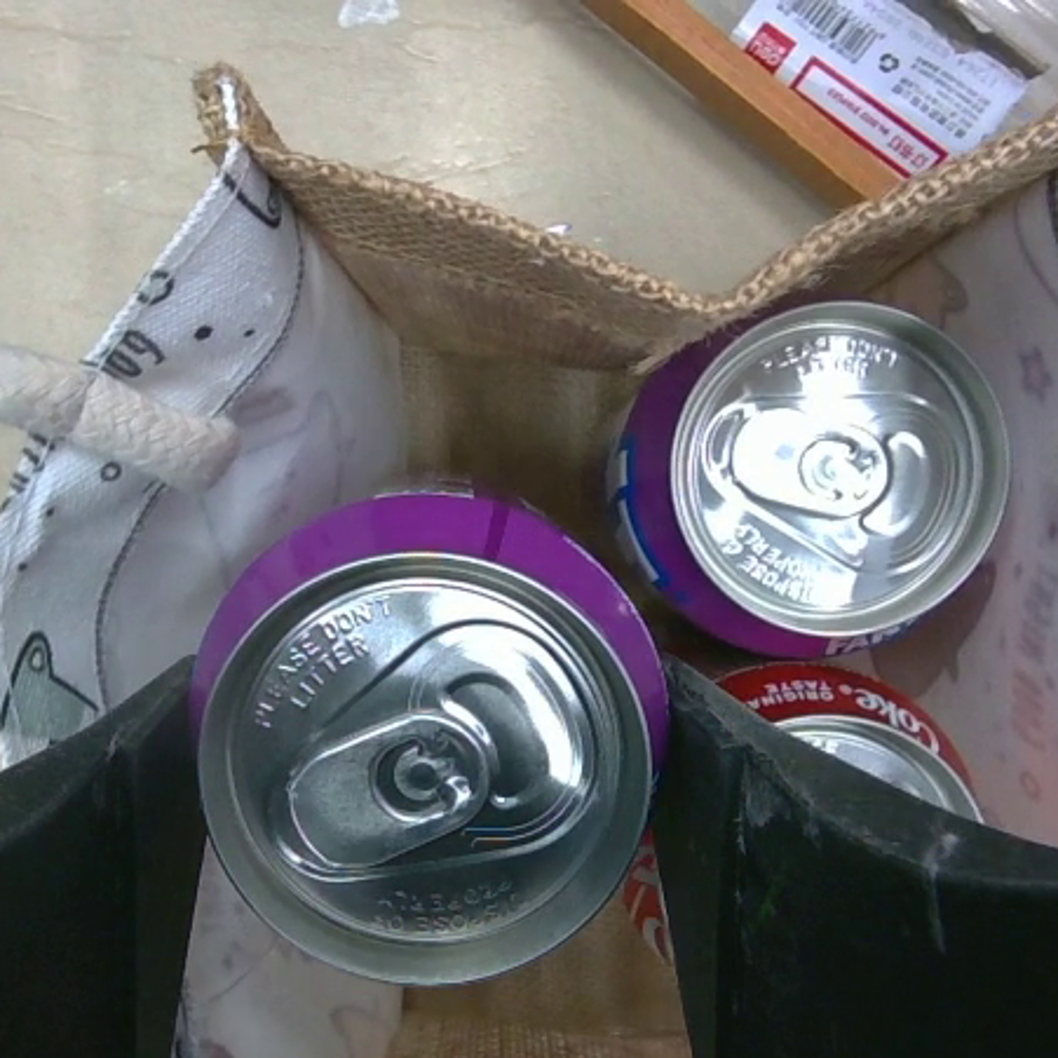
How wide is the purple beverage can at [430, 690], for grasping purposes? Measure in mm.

56 millimetres

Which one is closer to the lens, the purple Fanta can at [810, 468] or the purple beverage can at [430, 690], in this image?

the purple beverage can

